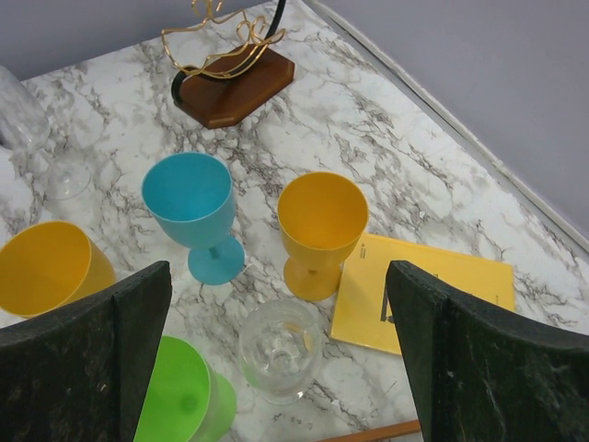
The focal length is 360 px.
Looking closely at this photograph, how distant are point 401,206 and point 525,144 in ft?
0.697

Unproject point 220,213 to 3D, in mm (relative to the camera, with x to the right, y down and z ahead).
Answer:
(-70, -9, 335)

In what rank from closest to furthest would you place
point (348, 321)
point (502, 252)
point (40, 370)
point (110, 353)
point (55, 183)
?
1. point (40, 370)
2. point (110, 353)
3. point (348, 321)
4. point (502, 252)
5. point (55, 183)

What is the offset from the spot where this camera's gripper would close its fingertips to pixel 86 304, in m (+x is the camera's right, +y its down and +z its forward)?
(-0.050, 0.004, -0.051)

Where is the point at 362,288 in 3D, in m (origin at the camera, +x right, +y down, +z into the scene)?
(0.082, 0.082, 0.452)

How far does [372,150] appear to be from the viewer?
0.583m

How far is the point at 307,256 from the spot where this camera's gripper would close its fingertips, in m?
0.183

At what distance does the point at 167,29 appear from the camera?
29.14 inches

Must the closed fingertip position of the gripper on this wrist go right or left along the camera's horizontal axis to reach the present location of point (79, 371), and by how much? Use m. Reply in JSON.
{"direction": "left", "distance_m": 0.044}

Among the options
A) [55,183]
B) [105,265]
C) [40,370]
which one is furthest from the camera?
[55,183]

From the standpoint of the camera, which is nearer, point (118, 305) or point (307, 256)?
point (118, 305)

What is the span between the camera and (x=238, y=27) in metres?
0.704

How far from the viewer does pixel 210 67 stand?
64.2 cm

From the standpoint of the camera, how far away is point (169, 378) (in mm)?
294

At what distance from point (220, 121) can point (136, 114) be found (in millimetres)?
150

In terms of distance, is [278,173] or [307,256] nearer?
[307,256]

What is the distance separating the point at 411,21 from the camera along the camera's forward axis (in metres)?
0.621

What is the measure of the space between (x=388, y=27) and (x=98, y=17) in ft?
1.794

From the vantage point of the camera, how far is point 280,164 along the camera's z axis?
0.564 metres

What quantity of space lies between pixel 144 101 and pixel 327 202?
1.426 feet

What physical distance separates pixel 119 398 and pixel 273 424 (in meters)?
0.332

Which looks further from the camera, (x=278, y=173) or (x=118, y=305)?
(x=278, y=173)

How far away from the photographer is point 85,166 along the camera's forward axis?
1.820 ft

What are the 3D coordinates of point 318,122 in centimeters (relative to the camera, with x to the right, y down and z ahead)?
(3.8, -17.0, 61.1)

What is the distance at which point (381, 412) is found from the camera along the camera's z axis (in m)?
0.395

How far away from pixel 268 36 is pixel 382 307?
19.96 inches

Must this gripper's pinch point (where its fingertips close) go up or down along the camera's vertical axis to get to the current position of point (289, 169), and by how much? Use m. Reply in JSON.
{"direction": "up", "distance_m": 0.099}
